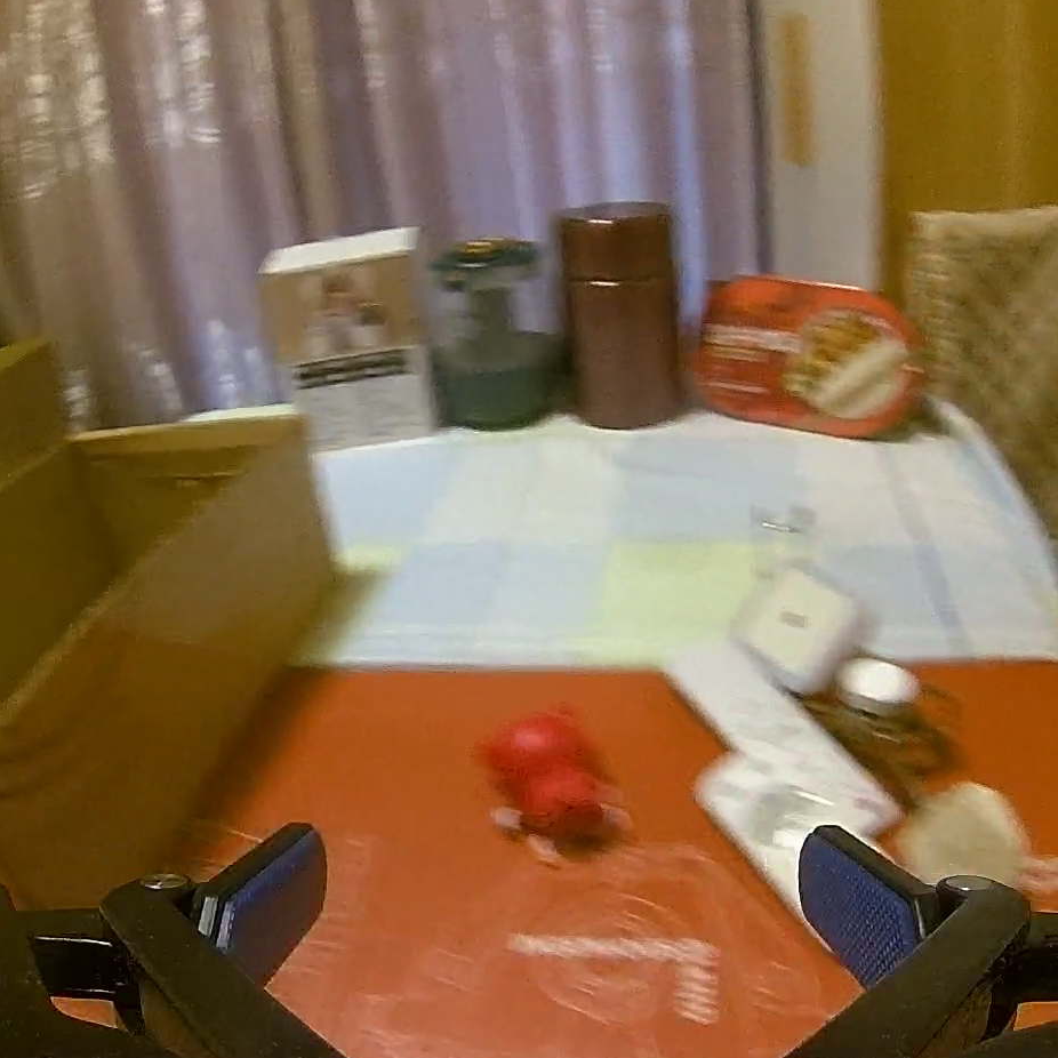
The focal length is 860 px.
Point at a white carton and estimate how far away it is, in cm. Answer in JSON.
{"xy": [355, 351], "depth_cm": 71.4}
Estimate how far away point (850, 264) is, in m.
0.843
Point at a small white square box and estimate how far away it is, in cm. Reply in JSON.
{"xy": [801, 625], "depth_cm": 43.6}
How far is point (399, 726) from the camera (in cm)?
45.8
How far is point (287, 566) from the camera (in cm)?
50.1
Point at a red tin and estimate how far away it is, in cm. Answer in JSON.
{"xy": [812, 357], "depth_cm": 67.8}
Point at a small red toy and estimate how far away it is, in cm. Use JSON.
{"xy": [555, 785], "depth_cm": 36.9}
